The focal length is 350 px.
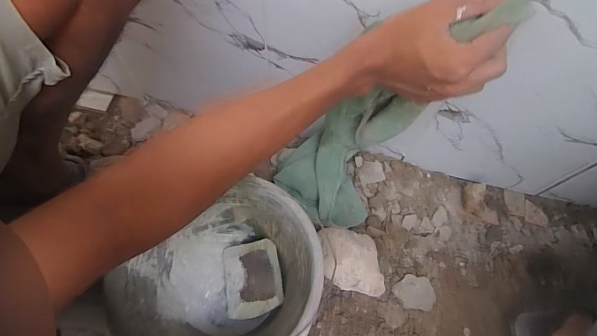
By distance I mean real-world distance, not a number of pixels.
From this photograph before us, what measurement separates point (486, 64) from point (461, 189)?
15.09 inches

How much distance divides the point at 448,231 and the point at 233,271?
39.2 cm

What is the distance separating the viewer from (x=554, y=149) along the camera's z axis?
521 millimetres

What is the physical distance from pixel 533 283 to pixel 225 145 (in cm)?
61.1

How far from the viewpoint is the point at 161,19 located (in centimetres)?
47.8

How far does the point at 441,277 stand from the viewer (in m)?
0.611

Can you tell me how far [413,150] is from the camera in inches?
24.59

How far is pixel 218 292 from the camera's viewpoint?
1.806ft

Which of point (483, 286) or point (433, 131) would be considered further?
point (483, 286)

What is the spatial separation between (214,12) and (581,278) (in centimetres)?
74.7

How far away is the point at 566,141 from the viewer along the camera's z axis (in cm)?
50.0

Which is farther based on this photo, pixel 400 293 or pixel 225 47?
pixel 400 293

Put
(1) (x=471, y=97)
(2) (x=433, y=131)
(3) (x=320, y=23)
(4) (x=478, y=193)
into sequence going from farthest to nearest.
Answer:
(4) (x=478, y=193) → (2) (x=433, y=131) → (1) (x=471, y=97) → (3) (x=320, y=23)

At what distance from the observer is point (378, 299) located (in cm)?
58.6

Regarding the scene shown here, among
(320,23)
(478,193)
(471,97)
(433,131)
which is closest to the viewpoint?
(320,23)

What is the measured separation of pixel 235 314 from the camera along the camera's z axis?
0.512 metres

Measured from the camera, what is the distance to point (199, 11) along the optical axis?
1.458 feet

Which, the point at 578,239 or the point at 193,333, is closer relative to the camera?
the point at 193,333

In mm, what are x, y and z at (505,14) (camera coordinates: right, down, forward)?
(182, -135, 307)

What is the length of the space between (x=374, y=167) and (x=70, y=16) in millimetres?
494

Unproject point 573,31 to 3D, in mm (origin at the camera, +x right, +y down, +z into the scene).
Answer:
(276, -138, 351)

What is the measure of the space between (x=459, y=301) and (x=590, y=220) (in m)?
0.292

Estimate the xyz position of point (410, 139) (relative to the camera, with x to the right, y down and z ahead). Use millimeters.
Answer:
(189, -49, 592)
